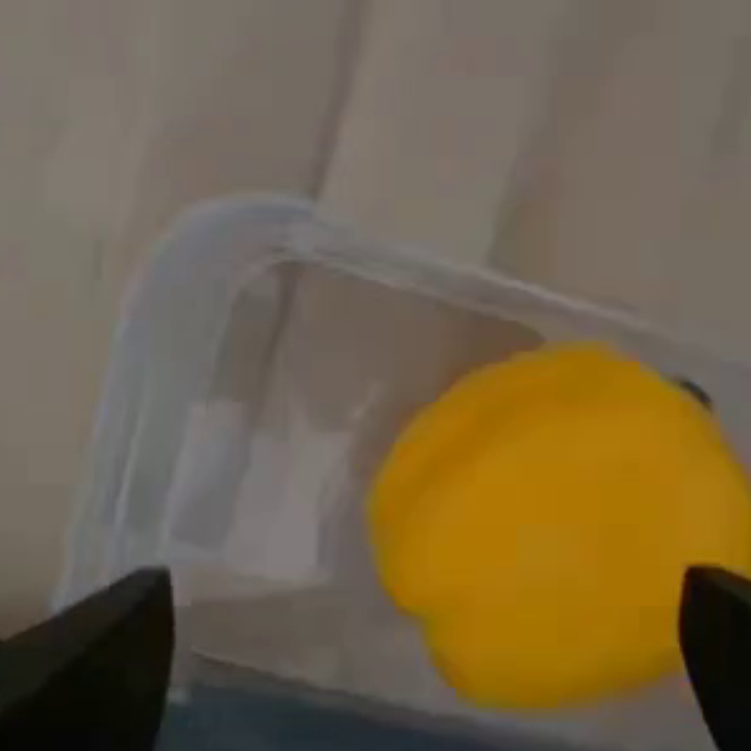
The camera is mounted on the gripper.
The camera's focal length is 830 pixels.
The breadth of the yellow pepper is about 7.6 centimeters.
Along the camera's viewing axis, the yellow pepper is 16.9 centimeters out.
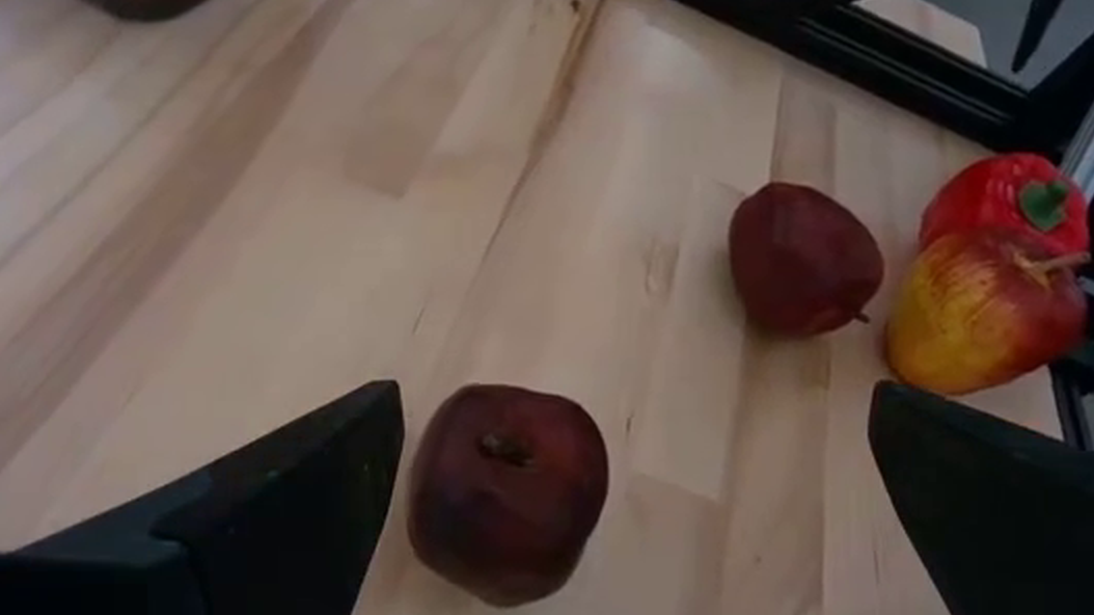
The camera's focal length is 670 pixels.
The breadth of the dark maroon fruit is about 5.7 centimeters.
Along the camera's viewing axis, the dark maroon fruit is 18.7 centimeters out.
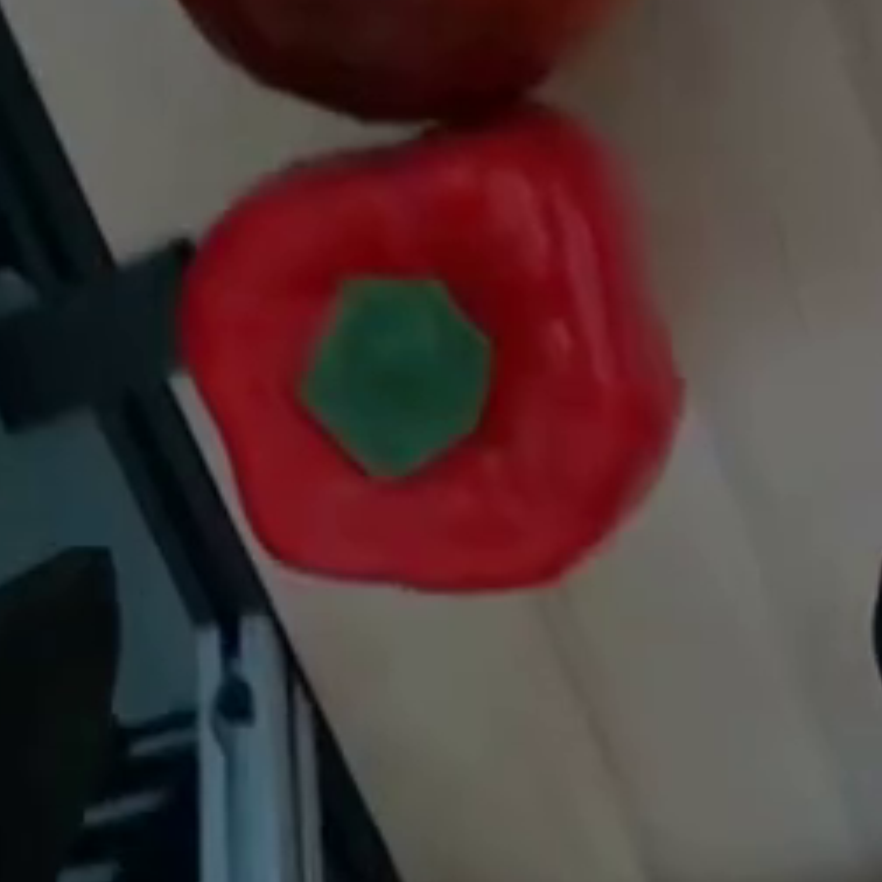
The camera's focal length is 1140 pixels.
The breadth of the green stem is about 2.4 centimeters.
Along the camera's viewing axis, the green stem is 15.1 centimeters out.
